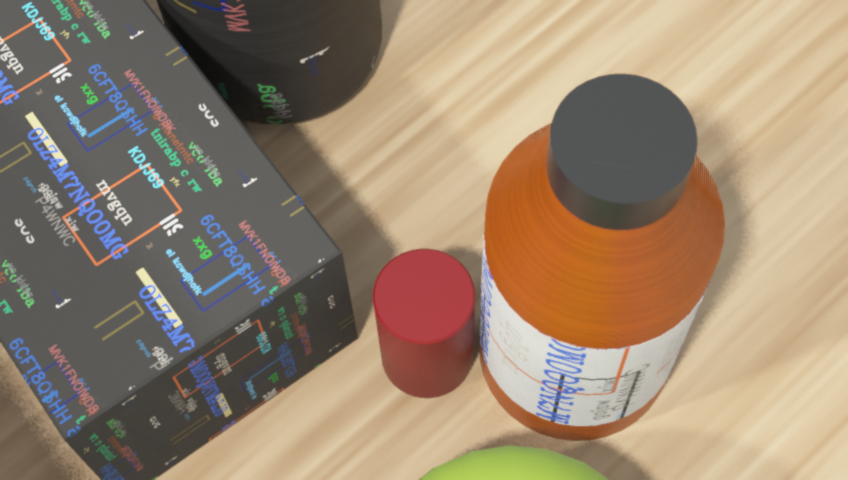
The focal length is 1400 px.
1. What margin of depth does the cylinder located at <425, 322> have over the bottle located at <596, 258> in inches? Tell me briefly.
By about 2.3 inches.
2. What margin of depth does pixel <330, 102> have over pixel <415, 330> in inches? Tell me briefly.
By about 2.7 inches.
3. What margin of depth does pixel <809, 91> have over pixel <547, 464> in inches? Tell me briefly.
By about 4.2 inches.
